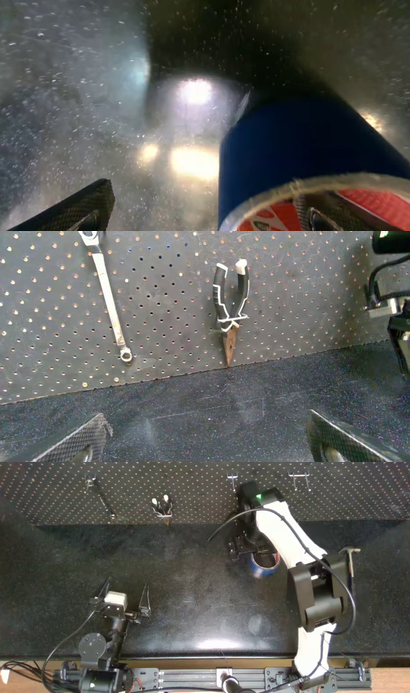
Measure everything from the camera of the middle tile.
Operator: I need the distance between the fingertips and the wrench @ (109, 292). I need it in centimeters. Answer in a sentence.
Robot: Distance from the claw tips to the wrench @ (109, 292) is estimated at 26 centimeters.
